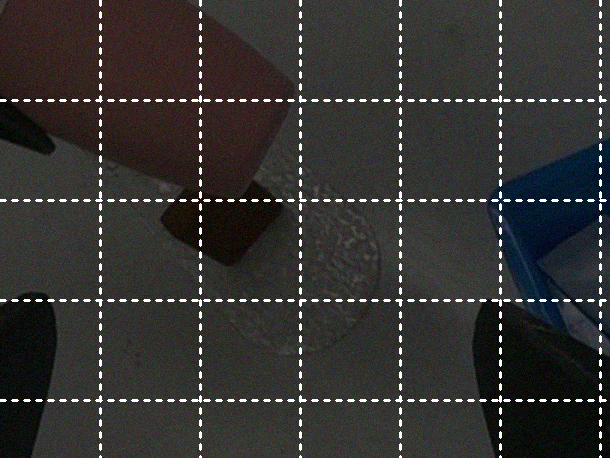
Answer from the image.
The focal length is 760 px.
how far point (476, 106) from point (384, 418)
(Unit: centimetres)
21.4 cm.
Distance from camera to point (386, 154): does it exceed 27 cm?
Yes.
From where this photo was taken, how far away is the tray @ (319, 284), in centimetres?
50.9 cm.
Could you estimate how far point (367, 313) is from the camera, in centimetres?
49.1 cm.
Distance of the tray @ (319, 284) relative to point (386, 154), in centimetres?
10.1 cm.
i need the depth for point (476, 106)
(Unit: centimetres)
51.0 cm.
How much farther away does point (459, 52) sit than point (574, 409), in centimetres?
42.5 cm.
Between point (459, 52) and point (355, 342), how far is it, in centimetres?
21.2 cm.
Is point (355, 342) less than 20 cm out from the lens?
No.
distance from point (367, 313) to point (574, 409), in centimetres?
39.0 cm.
